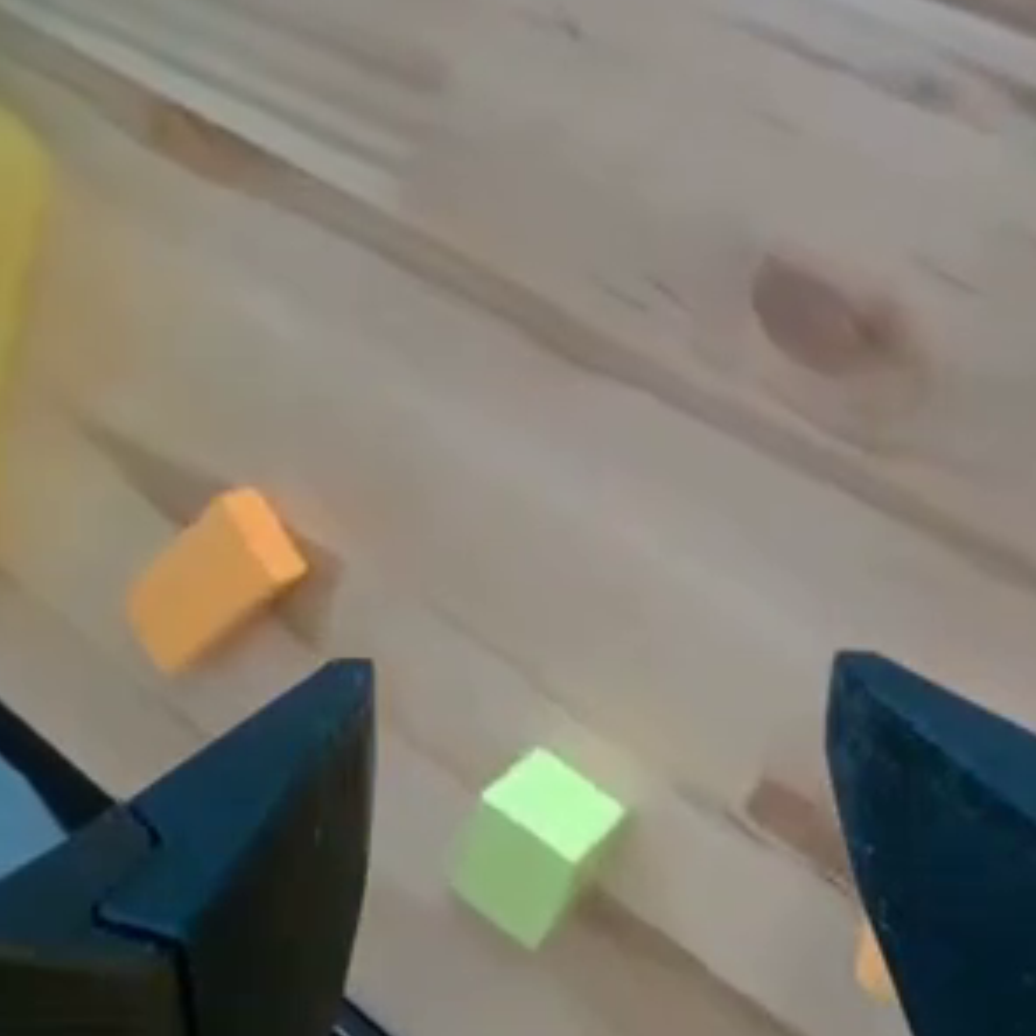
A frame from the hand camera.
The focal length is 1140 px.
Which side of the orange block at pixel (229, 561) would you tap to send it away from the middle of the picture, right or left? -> right
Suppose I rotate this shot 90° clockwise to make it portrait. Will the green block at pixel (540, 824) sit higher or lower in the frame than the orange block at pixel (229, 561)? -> lower
